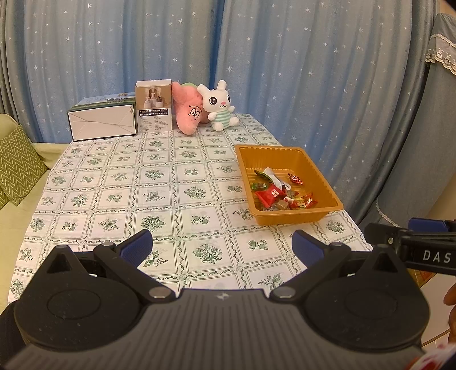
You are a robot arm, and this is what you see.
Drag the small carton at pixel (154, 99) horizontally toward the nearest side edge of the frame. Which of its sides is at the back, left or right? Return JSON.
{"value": "right"}
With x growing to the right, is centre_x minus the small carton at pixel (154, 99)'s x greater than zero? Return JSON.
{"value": "yes"}
